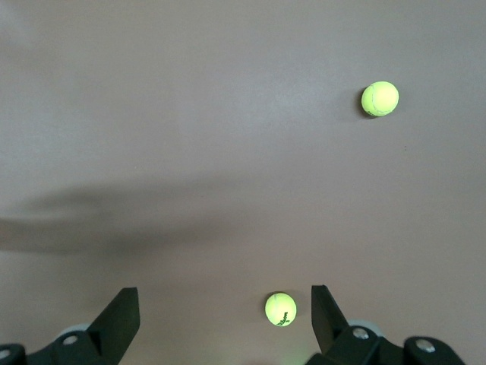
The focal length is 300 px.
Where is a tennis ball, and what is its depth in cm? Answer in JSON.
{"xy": [380, 95], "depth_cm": 55.7}
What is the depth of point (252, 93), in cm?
60.4
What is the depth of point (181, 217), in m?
0.647
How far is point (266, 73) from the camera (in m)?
0.597
